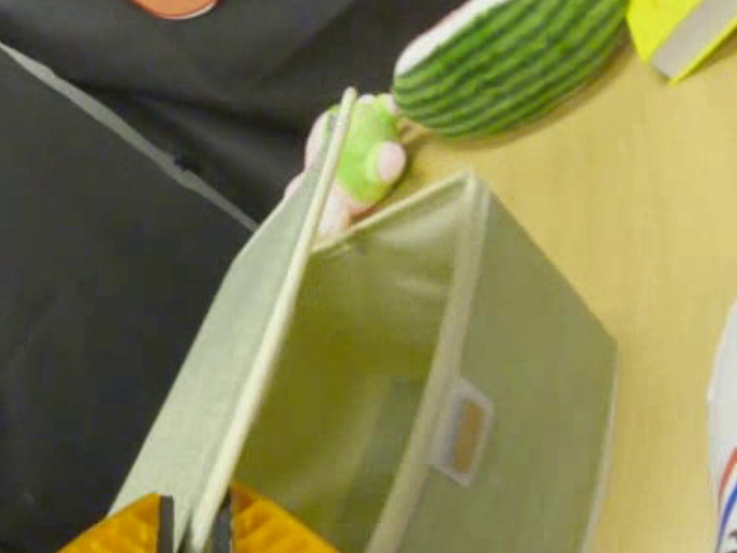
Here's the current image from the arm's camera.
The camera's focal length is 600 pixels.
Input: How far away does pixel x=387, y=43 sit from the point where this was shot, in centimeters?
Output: 80.6 centimeters
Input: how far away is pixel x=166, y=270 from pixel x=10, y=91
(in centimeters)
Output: 50.1 centimeters
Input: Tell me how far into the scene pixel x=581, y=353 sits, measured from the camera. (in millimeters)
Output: 324 millimeters
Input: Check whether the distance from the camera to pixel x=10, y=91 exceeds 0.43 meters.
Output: yes
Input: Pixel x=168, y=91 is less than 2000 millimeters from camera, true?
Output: yes
